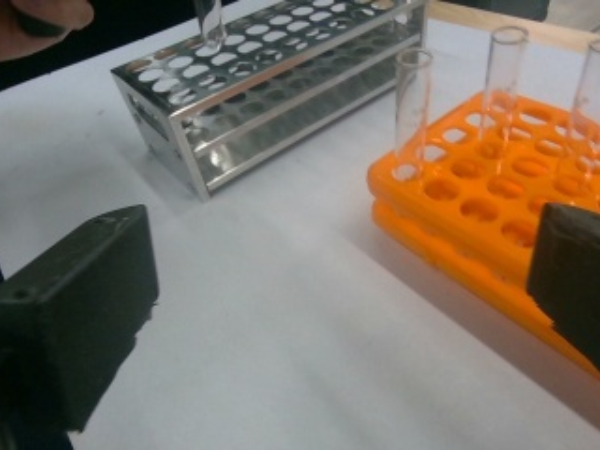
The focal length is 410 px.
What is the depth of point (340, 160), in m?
0.314
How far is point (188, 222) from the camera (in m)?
0.286
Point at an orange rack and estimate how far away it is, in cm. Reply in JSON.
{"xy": [460, 212], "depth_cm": 19.7}
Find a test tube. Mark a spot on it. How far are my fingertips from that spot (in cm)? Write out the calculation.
Where the fingertips would meet: pixel (344, 248), depth: about 11.2 cm
Test tube: pixel (413, 126), depth: about 19.3 cm
Ahead = object depth - fingertip depth = 19.3 - 11.2 = 8.1 cm
Right of the fingertips: about 3.9 cm
Down from the fingertips: about -5.3 cm
Straight-line distance = sqrt(ahead^2 + right^2 + down^2) = sqrt(8.1^2 + 3.9^2 + (-5.3)^2) = 10.4 cm
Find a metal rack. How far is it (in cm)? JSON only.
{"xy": [229, 104], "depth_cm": 28.6}
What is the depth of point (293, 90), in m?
0.305
